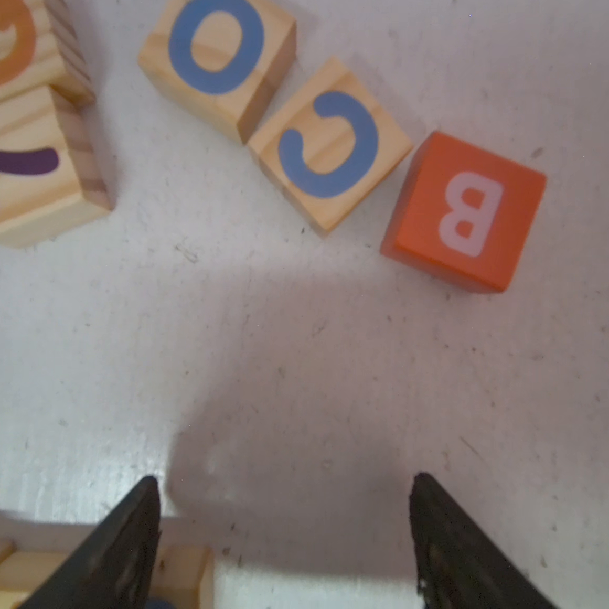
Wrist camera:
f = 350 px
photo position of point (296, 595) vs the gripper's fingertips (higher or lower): Lower.
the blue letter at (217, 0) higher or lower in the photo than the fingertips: Higher.
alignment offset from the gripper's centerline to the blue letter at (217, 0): Left: 0.8 inches / up: 4.3 inches.
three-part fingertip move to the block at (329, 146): Right: 0.3 inches / up: 3.1 inches / forward: 1.3 inches.
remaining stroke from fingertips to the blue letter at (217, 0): 1.9 inches.
